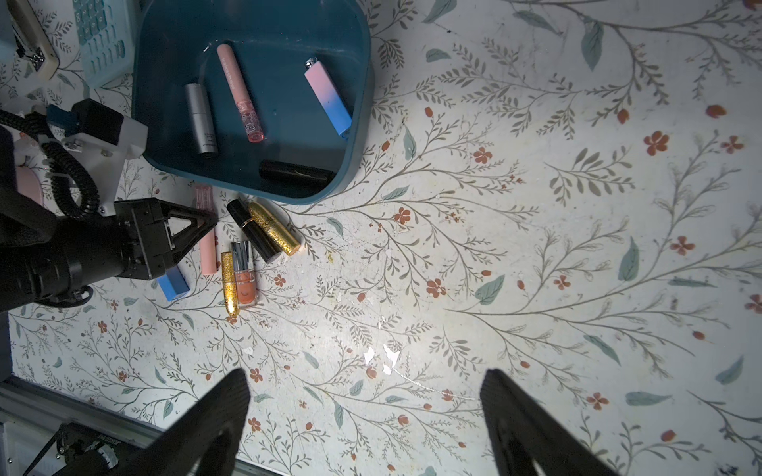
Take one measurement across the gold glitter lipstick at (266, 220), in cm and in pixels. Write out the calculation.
Actual span ≈ 7.6 cm
Endpoints: (248, 201), (296, 252)
Apparent span = √((296 - 248)² + (252 - 201)²) = 70 px
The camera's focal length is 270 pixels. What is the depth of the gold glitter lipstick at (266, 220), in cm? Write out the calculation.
Depth = focal length · actual span / apparent span = 270 · 7.6 / 70 = 29.3 cm
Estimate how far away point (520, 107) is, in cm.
23.8
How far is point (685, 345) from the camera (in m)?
0.218
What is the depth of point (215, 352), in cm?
35.5
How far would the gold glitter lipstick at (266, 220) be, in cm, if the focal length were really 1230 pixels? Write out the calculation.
Depth = focal length · actual span / apparent span = 1230 · 7.6 / 70 = 133.5 cm
